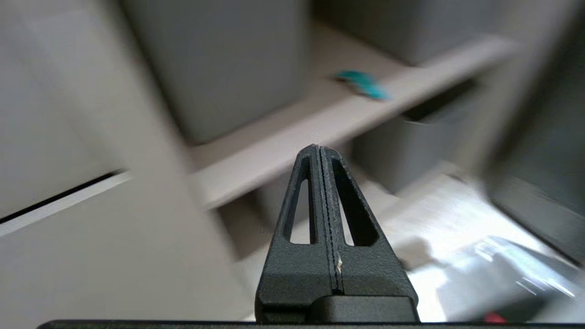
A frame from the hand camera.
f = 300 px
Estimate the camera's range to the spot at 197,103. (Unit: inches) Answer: 16.8 in.
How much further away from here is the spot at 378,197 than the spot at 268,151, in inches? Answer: 16.1 in behind.
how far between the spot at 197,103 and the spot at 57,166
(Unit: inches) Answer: 7.8 in or so.
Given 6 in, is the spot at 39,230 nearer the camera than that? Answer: No.
